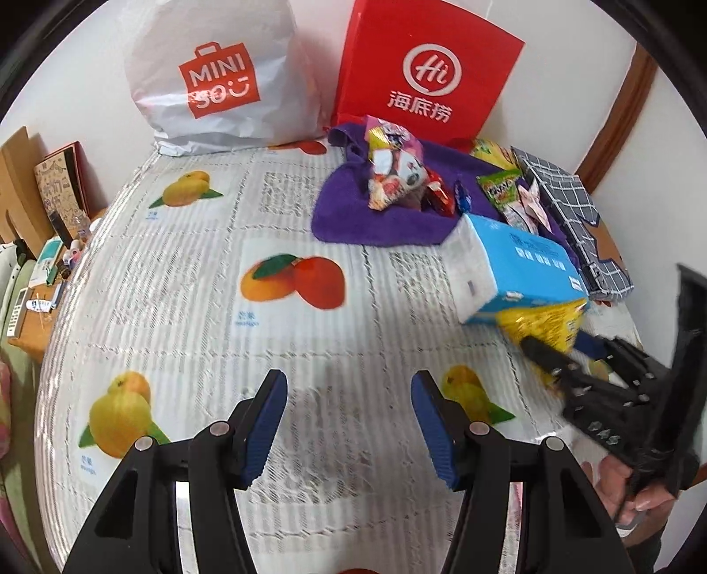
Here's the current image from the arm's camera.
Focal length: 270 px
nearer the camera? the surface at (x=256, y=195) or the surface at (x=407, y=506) the surface at (x=407, y=506)
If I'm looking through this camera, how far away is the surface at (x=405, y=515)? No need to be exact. approximately 13 centimeters
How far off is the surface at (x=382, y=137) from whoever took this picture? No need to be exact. approximately 25 centimeters
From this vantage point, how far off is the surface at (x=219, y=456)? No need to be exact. approximately 6 centimeters
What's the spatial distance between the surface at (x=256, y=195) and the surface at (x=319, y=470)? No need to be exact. approximately 26 centimeters
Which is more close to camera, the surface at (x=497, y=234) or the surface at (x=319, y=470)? the surface at (x=319, y=470)
